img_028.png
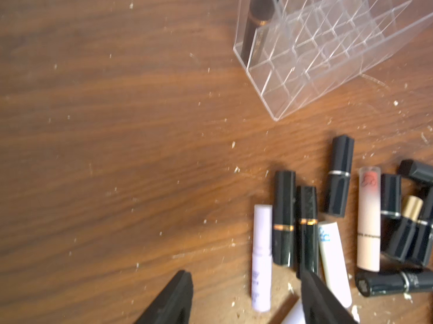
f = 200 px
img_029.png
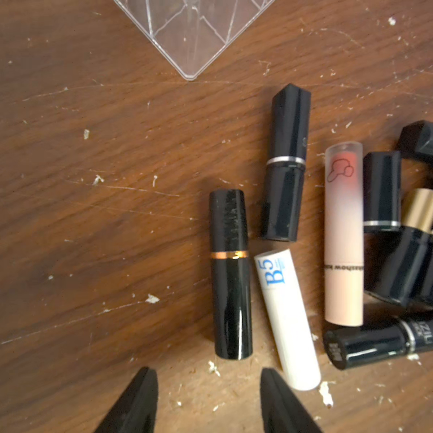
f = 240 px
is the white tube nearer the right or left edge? right
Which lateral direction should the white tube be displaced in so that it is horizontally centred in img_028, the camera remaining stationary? left
